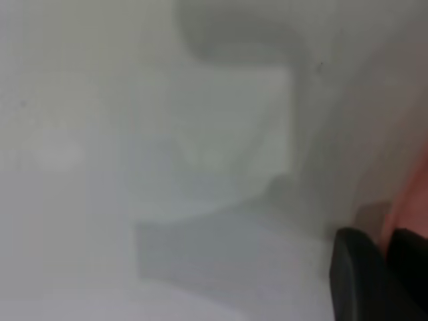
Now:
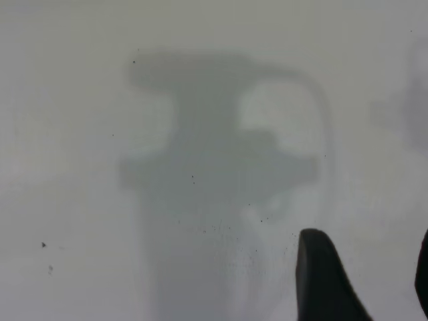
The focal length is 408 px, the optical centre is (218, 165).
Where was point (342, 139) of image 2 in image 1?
out of view
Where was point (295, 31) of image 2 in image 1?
out of view
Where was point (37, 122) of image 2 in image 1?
[61, 150]
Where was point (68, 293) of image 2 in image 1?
out of view
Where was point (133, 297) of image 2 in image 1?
out of view
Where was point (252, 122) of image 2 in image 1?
out of view
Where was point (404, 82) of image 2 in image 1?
out of view
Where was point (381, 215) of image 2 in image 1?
out of view
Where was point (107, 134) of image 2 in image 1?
[207, 208]
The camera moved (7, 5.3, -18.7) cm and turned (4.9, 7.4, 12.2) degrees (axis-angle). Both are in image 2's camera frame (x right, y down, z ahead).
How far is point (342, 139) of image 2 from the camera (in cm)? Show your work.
Same point in image 1: out of view, so can't triangulate
Estimated depth ≈ 33.0 cm
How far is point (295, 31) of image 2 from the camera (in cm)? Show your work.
Same point in image 1: out of view, so can't triangulate
Estimated depth ≈ 31.5 cm
